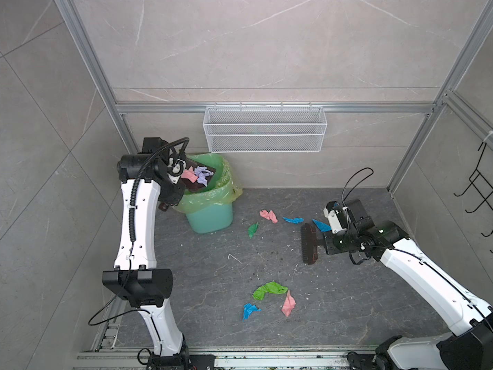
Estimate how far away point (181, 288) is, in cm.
91.9
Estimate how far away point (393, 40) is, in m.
0.791
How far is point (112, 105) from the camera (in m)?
0.908
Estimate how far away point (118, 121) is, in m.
0.953
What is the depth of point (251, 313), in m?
0.851
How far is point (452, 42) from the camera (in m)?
0.795
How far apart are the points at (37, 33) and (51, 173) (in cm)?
35.0
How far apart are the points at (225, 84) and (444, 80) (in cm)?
76.8
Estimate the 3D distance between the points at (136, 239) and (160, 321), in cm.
21.7
